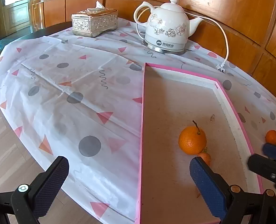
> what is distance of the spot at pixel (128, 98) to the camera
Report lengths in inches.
10.3 inches.
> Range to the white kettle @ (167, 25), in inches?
15.0 inches.
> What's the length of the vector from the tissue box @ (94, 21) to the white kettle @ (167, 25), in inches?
10.1 inches.
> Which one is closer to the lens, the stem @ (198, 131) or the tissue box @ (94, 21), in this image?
The stem.
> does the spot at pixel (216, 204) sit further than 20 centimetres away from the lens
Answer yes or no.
No.
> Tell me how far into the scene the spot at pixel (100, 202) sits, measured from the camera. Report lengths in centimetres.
14.8 centimetres.
